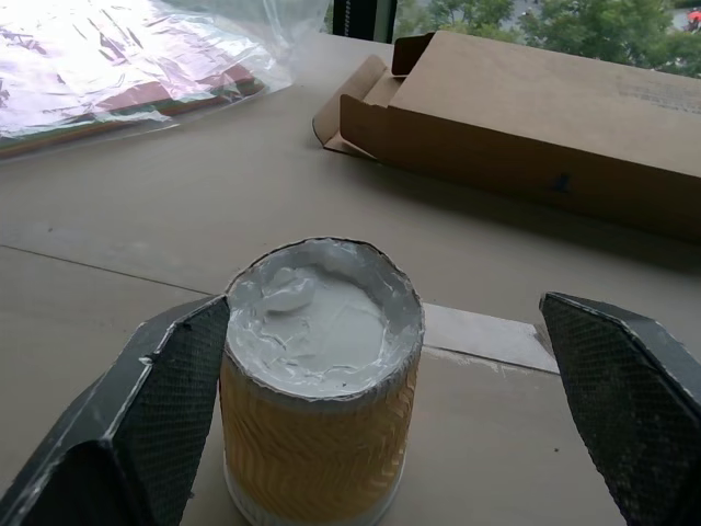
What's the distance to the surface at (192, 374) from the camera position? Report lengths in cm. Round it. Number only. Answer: 8
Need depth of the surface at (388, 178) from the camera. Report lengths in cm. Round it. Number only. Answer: 29
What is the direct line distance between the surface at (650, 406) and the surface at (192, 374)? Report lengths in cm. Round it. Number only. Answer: 8
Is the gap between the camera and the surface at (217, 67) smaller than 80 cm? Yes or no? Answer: Yes.
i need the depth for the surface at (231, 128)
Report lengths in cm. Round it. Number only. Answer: 34
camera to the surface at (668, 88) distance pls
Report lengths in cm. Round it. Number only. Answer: 32
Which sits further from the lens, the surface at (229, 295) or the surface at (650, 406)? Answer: surface at (229, 295)
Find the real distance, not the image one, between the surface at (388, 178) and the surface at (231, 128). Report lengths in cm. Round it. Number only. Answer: 14
